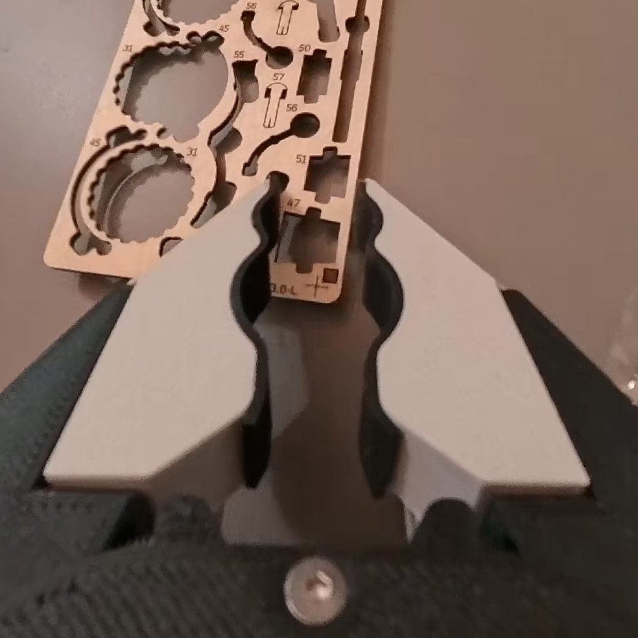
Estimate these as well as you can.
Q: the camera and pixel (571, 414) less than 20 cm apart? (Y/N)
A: Y
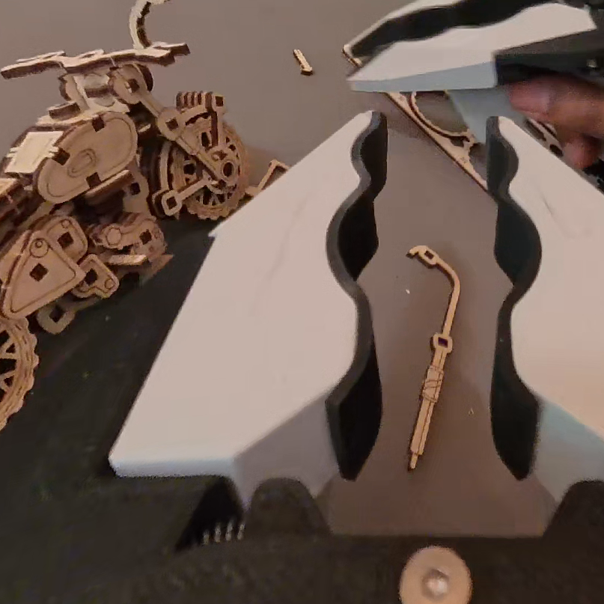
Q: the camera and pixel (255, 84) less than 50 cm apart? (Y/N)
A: Y
